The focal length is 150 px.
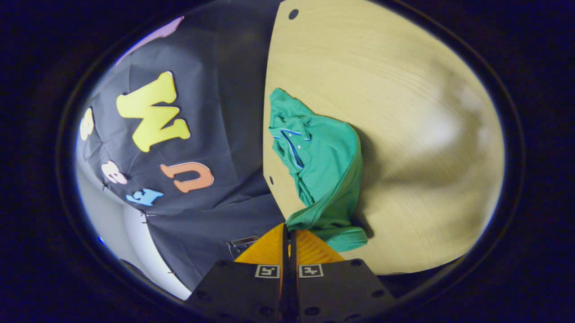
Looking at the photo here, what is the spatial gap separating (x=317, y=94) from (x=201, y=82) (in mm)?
461

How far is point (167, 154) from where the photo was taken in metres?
0.540

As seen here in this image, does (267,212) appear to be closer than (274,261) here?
No

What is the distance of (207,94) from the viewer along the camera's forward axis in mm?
443

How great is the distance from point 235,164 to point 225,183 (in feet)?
0.585

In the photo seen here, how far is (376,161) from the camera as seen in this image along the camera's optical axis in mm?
161

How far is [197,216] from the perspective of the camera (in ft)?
2.847

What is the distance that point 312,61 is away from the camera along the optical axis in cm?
20.4

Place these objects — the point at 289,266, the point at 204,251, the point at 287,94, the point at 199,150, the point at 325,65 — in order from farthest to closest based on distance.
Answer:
the point at 204,251 → the point at 199,150 → the point at 287,94 → the point at 325,65 → the point at 289,266

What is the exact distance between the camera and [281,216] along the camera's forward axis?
3.557ft

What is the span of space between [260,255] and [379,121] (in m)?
0.186

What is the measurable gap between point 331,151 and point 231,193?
865 mm

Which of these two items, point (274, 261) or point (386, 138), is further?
point (386, 138)

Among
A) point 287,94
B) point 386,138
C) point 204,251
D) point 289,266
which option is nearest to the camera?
point 289,266

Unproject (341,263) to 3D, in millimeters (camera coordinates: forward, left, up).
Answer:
(61, -30, -64)

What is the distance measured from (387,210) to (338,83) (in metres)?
0.220

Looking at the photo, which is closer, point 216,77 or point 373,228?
point 373,228

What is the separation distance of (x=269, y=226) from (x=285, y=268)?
115.2 cm

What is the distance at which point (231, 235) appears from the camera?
1.046m

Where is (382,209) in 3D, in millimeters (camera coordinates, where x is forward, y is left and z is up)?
(165, -134, -71)

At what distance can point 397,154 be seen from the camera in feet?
0.417

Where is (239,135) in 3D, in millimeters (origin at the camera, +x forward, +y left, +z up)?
(662, 236, 162)

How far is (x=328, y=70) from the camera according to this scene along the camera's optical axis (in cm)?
18.0
